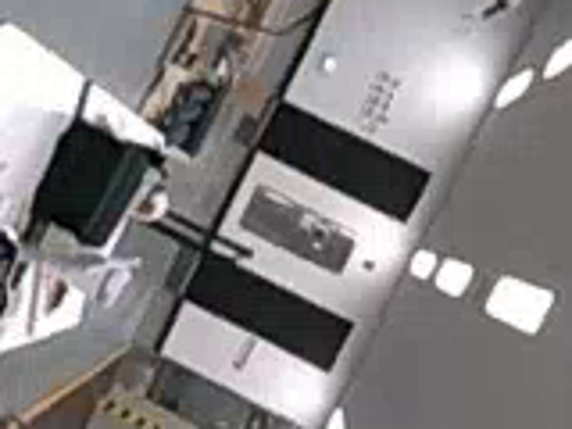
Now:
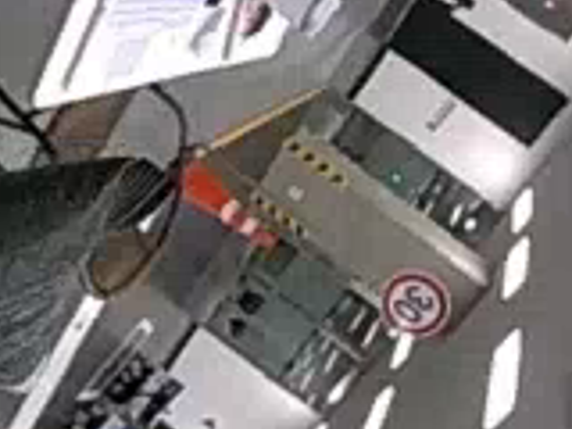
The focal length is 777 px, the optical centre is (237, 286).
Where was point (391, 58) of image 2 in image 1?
[188, 309]
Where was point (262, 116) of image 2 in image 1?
[73, 381]
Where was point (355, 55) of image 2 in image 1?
[154, 311]
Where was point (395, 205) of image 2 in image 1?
out of view
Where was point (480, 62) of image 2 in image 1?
[269, 302]
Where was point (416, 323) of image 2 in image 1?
out of view
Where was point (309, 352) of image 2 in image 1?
out of view
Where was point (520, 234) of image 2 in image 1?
out of view
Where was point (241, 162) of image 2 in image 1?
out of view
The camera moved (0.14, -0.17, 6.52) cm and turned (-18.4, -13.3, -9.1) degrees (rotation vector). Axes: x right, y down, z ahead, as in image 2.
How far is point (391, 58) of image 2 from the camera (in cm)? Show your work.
Same point in image 1: (188, 309)
Lens distortion: small
Without the rotation = (188, 309) rotated by (18.4, 13.3, 9.1) degrees = (390, 58)
Parallax in x = 390 - 391 = -1 px, too small to triangulate
Depth: about 990.9 cm
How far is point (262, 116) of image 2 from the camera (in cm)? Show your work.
Same point in image 1: (73, 381)
Lens distortion: small
Without the rotation = (73, 381) rotated by (18.4, 13.3, 9.1) degrees = (263, 117)
Parallax in x = 263 - 262 = 1 px, too small to triangulate
Depth: about 703.9 cm
